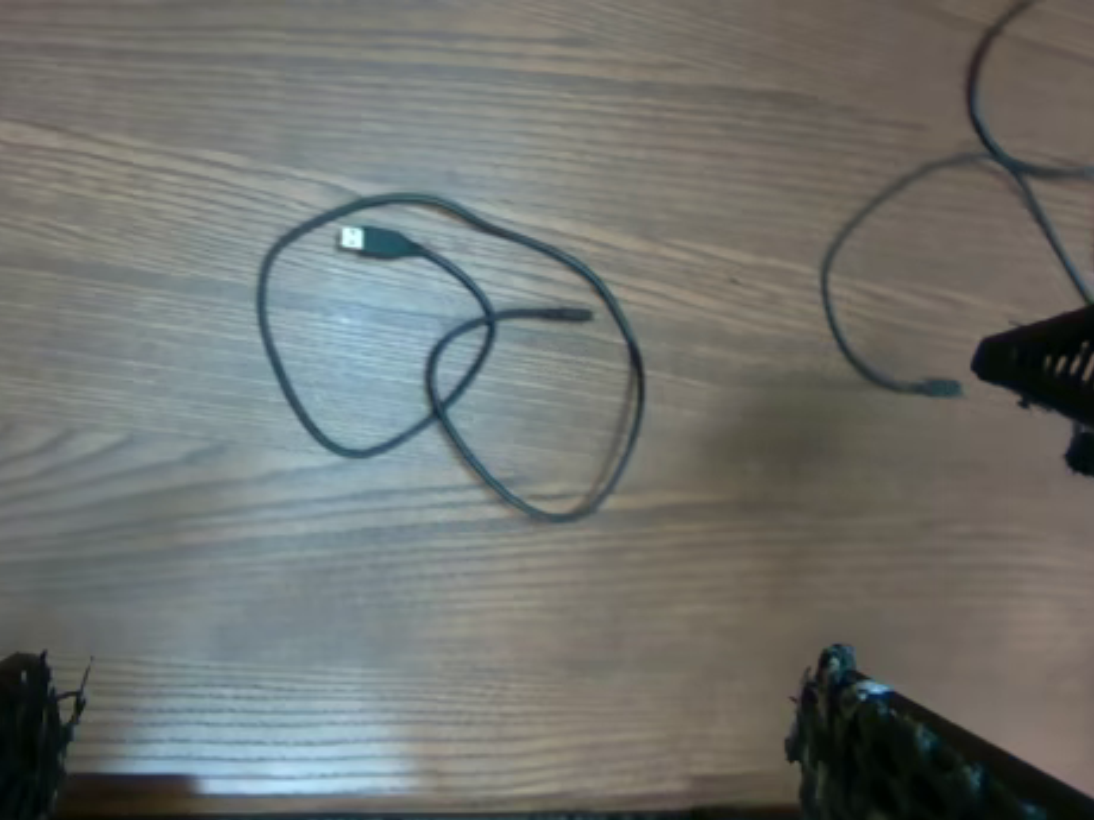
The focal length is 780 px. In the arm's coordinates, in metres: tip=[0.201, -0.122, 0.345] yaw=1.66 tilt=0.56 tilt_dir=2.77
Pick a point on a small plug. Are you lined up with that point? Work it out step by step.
Small plug: pixel (376, 241)
Spot straight below the gripper: (267, 508)
Gap right in the image ≈ 0.058 m
Gap up in the image ≈ 0.155 m
Image right, in the arm's axes = (cos(yaw), sin(yaw)) = (cos(1.66), sin(1.66)) = (-0.089, 0.996)
Image up, in the arm's axes = (-sin(yaw), cos(yaw)) = (-0.996, -0.089)
Move = gap right · image right + gap up · image up = 0.058 · (-0.089, 0.996) + 0.155 · (-0.996, -0.089) = (-0.160, 0.044) m
Goal = tip + move = (0.201, -0.122) + (-0.160, 0.044) = (0.041, -0.078) m
Length of the move = √((-0.160)² + 0.044²) = 0.166 m
Lined up (within 0.02 m)? 0.166 ≥ 0.02, so no
